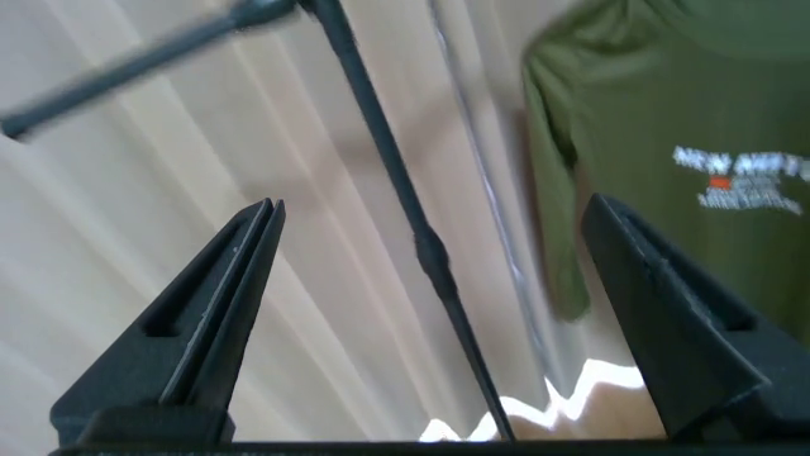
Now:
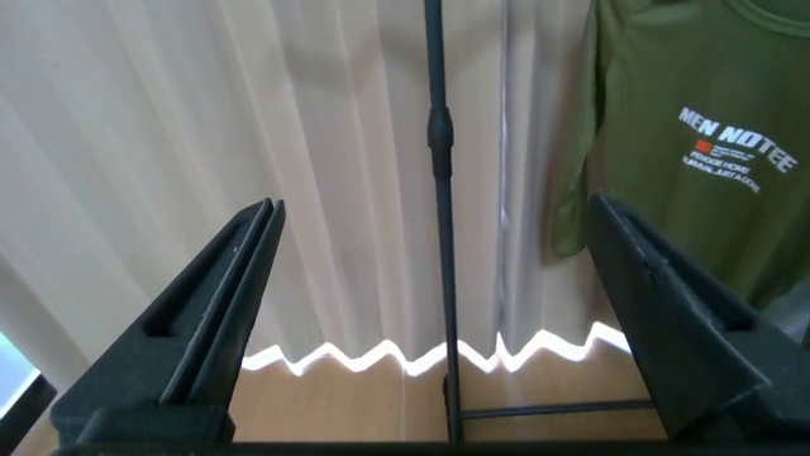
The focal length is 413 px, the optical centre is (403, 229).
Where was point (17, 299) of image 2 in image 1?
out of view
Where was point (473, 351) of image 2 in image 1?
[526, 406]
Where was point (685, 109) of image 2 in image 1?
[679, 148]
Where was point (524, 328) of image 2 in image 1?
[571, 367]
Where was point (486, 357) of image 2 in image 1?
[542, 409]
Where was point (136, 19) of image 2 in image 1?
[83, 203]
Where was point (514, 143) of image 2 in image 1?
[505, 204]
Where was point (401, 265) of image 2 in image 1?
[426, 350]
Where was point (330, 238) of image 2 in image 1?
[346, 345]
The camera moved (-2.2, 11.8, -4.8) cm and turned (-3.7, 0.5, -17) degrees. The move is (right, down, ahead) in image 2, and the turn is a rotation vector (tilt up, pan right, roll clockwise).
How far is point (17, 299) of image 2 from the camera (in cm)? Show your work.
Same point in image 1: out of view, so can't triangulate
Depth ~ 110.1 cm
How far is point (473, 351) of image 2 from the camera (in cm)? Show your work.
Same point in image 1: (526, 406)
Lens distortion: small
Corrected for the turn = (526, 406) rotated by (3.7, -0.5, 17) degrees = (467, 402)
Shift in y = 402 - 351 = 51 px
Pixels from centre = 402 - 229 = 173 px
Depth = (focal length * move down - pixels from centre * move ahead) / shift = (413 * 11.8 - 173 * (-4.8)) / 51 = (4873.4 - (-830.4)) / 51 = 5703.8 / 51 = 111.8 cm
